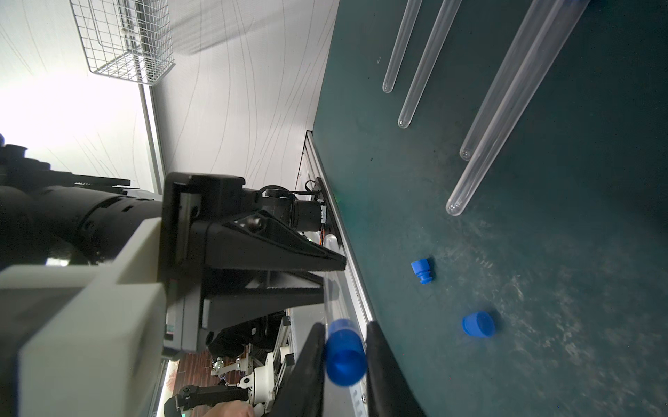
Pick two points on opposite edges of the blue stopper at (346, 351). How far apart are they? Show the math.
Physical size ≈ 1.3 cm
Endpoints: (325, 355), (364, 349)
Size in pixels = √((364 − 325)² + (355 − 349)²) = 39 px
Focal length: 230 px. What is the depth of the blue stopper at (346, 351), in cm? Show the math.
Depth = focal length × physical size ÷ size in pixels = 230 × 1.3 ÷ 39 = 7.7 cm
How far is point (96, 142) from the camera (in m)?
0.57
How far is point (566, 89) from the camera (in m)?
0.14
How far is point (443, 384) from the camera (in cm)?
20.4
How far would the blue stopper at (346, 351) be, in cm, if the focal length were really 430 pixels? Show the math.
Depth = focal length × physical size ÷ size in pixels = 430 × 1.3 ÷ 39 = 14.3 cm
